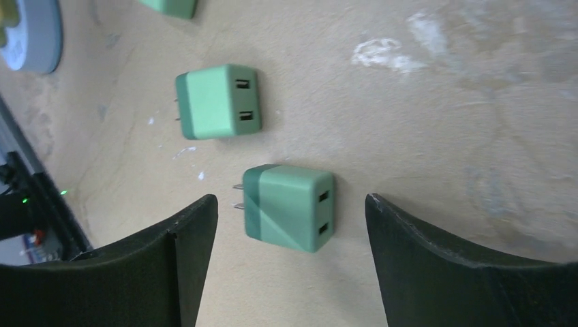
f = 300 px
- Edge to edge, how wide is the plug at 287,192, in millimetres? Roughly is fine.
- The real width of the plug at 287,192 is roughly 49 millimeters.
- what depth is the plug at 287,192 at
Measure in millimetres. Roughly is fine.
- The range from the camera to the plug at 287,192 is 150 millimeters.
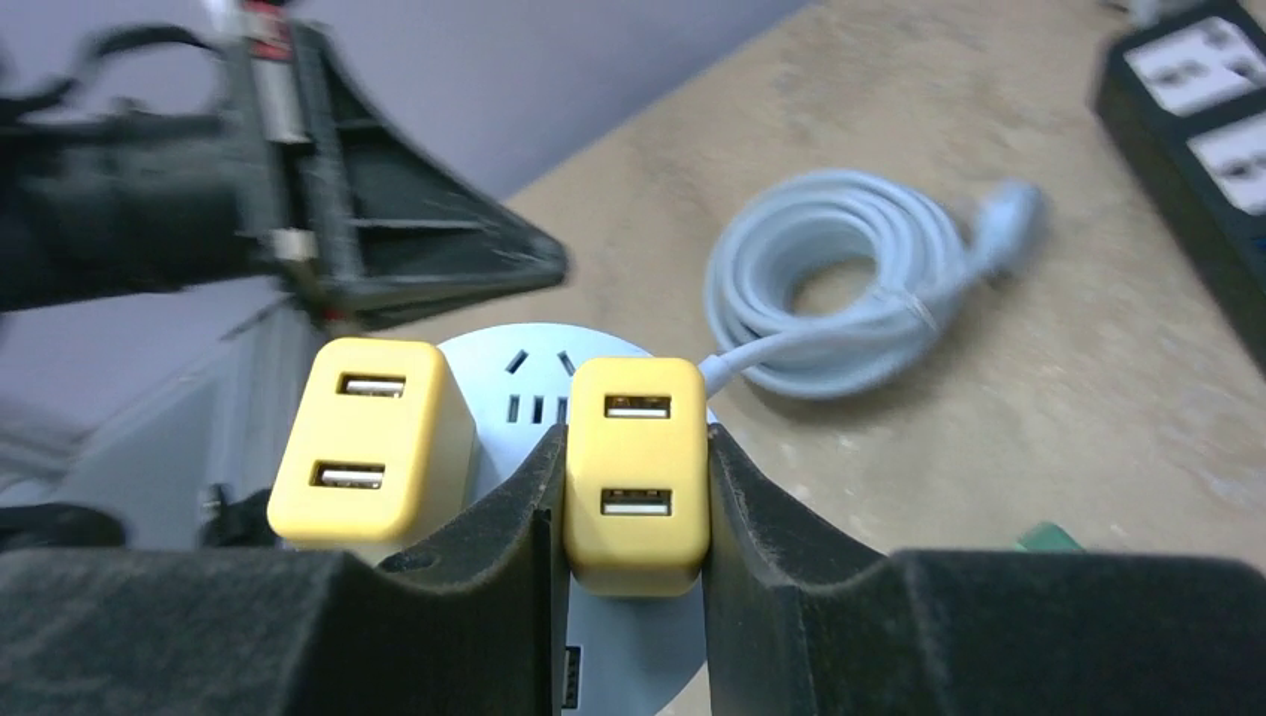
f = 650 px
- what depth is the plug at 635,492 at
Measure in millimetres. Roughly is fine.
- The range from the camera to the plug at 635,492 is 113 millimeters.
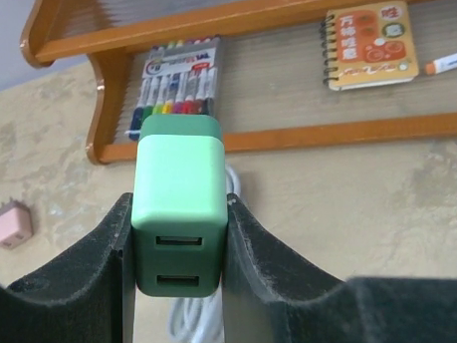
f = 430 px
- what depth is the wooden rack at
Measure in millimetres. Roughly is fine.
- The range from the camera to the wooden rack is 429 millimeters.
